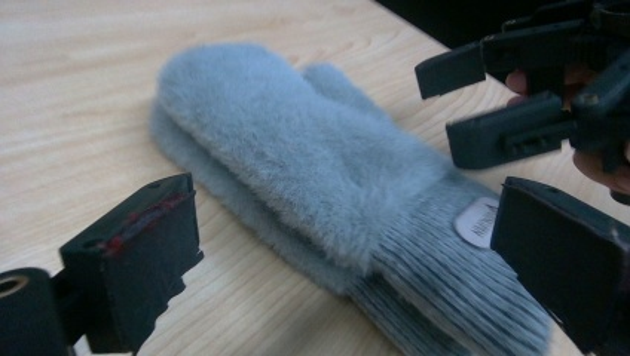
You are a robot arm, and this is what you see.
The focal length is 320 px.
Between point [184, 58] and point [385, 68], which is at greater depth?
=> point [385, 68]
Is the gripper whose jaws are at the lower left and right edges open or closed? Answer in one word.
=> Open
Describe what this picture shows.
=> A pair of fuzzy grey-blue mittens with ribbed cuffs lies on a light wooden surface, with black gripper parts around the edges of the view.
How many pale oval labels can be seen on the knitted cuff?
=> There is one pale oval label on the cuff.
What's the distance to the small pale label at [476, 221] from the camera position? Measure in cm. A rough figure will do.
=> 14 centimeters
